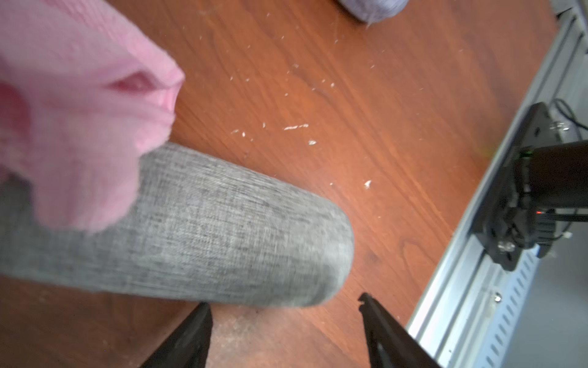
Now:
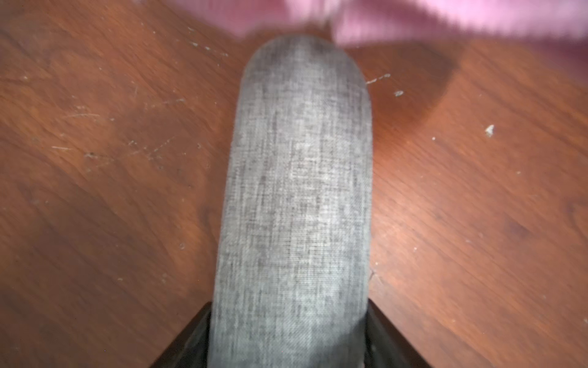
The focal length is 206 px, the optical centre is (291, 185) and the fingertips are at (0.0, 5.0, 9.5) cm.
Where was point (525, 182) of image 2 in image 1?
[381, 224]
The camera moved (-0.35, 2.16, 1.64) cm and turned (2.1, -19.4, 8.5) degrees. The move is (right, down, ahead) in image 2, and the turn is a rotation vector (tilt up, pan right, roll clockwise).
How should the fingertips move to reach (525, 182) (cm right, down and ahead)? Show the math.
Same point in image 1: (381, 224)
Lens distortion: small, but non-square pixels can throw off triangulation
Depth ≈ 11.6 cm
Right of the camera = (x − centre x) × depth ÷ focal length = (525 − 291) × 11.6 ÷ 206 = 13.2 cm
Down from the camera = (y − centre y) × depth ÷ focal length = (182 − 185) × 11.6 ÷ 206 = -0.2 cm
Offset = (right, down, depth) − fingertips = (13.2, -0.2, 11.6) − (0.0, 5.0, 9.5) = (13.2, -5.2, 2.1) cm
Would closing now pinch that exact spot? no
